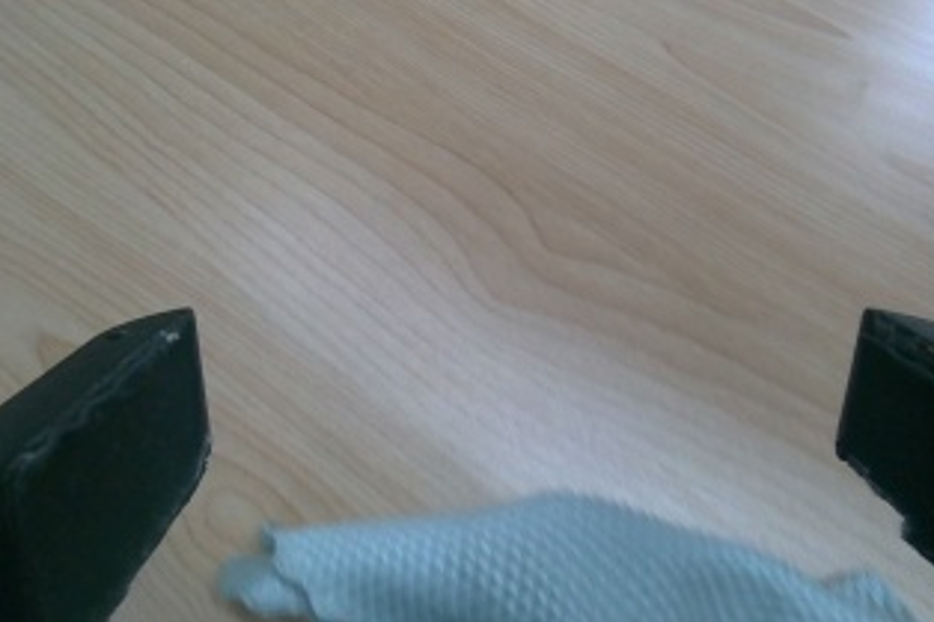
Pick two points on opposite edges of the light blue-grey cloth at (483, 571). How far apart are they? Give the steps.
Real size ≈ 16.2 cm
Edge pixels: (221, 571), (867, 571)
Size in pixels = 867 - 221 = 646 px
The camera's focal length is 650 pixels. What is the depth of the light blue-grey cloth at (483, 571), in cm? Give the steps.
Distance from the camera = focal length · real size / size in pixels = 650 · 16.2 / 646 = 16.3 cm
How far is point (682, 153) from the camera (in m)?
0.23
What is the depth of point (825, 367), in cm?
18.8
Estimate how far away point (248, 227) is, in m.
0.21
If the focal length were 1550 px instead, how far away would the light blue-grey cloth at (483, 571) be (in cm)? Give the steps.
Distance from the camera = focal length · real size / size in pixels = 1550 · 16.2 / 646 = 38.9 cm
